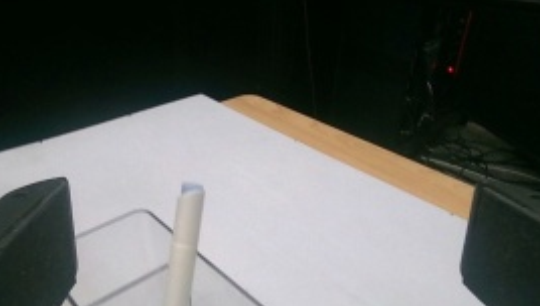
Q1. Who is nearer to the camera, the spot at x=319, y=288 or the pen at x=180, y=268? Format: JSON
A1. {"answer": "pen at x=180, y=268"}

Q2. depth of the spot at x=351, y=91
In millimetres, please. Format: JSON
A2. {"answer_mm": 1654}

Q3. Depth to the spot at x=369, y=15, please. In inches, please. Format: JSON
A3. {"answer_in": 60.0}

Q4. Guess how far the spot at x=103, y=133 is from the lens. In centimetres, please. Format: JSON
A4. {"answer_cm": 54.0}

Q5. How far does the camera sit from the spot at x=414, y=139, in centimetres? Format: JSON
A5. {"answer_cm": 194.7}

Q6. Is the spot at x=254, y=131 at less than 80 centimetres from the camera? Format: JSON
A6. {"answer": true}

